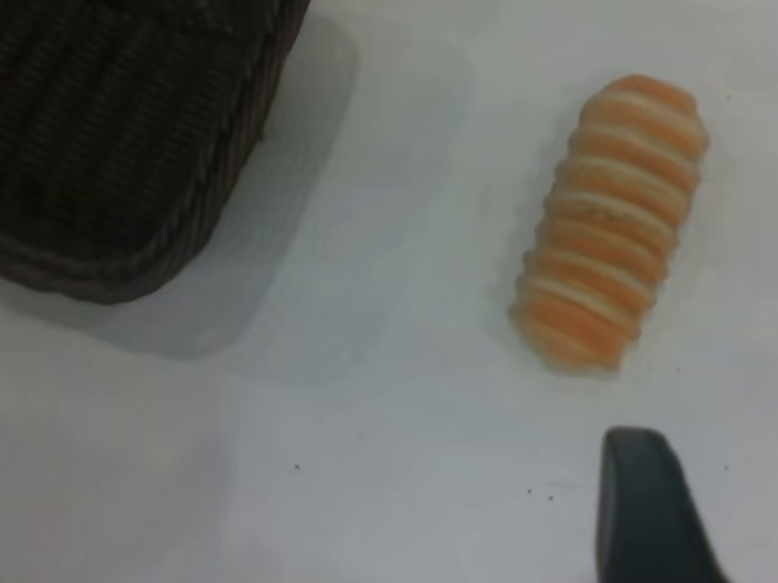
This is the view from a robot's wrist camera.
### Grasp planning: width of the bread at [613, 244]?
Around 6.3 cm

